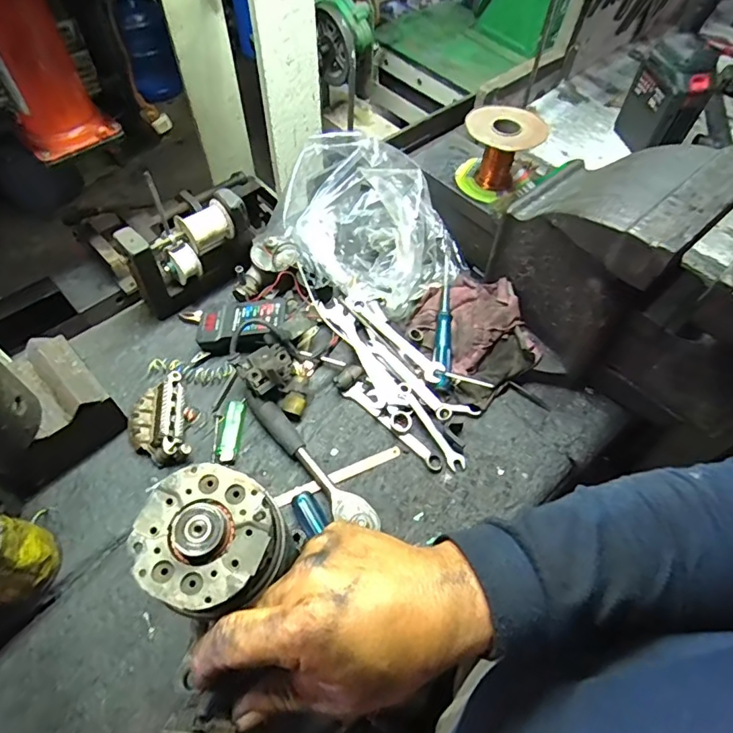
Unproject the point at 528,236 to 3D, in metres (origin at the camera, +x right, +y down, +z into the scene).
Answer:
(0.188, -0.151, 0.579)

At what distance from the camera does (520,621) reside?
0.845 feet

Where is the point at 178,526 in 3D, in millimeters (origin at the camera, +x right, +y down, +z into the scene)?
(-97, 82, 256)

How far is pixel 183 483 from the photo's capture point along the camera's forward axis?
27.1 cm

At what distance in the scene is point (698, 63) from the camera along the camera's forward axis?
763 millimetres

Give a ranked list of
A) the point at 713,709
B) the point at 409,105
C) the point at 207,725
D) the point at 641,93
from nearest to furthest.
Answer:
the point at 713,709 → the point at 207,725 → the point at 641,93 → the point at 409,105

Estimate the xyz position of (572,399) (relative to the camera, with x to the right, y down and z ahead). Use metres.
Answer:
(0.273, 0.043, 0.660)

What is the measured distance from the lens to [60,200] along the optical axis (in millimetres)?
1748

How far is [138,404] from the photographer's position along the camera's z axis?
62.0 cm

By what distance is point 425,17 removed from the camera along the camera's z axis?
1379 mm

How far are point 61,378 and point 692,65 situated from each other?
0.980 m

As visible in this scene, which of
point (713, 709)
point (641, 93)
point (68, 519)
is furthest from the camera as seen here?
point (641, 93)

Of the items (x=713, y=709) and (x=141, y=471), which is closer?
(x=713, y=709)

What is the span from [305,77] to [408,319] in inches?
17.89

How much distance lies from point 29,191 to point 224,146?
1000 mm

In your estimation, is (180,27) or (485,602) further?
(180,27)

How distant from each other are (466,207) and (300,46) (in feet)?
1.291

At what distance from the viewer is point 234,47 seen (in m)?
1.006

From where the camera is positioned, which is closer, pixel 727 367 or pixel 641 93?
pixel 727 367

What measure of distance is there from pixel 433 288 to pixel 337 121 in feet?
2.080

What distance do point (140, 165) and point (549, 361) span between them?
2224mm

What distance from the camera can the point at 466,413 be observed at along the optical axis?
641 mm

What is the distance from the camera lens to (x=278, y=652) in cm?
22.9
